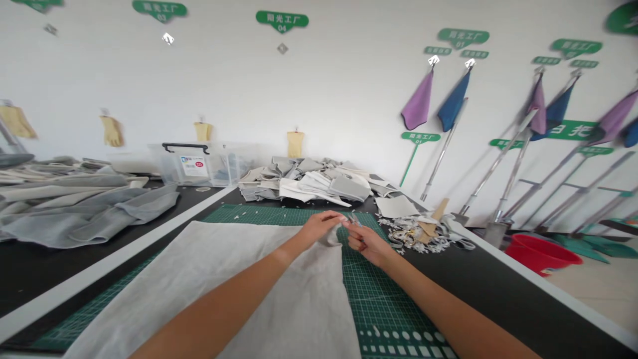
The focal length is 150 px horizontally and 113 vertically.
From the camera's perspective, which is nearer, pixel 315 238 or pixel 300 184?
pixel 315 238

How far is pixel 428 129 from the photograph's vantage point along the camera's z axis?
1242 millimetres

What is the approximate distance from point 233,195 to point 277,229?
39.1 centimetres

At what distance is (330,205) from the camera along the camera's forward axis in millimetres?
711

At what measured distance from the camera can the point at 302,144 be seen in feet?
4.33

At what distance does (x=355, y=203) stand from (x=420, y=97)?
1142 millimetres

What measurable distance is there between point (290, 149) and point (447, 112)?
1.27 meters

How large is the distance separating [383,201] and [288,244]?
604 mm

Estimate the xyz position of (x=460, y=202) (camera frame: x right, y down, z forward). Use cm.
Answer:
(138.6, 31.2, 146.5)

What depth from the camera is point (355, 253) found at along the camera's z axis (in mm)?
413

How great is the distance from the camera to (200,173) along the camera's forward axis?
82.1 centimetres

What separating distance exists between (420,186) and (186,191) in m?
1.79

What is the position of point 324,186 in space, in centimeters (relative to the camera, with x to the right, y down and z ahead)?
(4.4, 5.6, 76.5)

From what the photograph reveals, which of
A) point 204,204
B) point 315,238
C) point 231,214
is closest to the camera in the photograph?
point 315,238

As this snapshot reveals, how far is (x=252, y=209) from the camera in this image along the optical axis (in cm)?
61.6

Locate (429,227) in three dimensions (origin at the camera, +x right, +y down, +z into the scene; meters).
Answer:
(0.407, 0.232, 0.544)

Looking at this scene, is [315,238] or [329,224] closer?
[315,238]

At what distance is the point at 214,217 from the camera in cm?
54.8

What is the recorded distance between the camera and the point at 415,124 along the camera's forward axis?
3.952 feet

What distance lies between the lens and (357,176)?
0.96m

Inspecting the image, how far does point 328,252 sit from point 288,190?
41.3 centimetres

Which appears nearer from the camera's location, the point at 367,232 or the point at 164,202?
the point at 367,232

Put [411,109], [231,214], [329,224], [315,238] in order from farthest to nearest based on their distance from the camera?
[411,109] > [231,214] > [329,224] > [315,238]
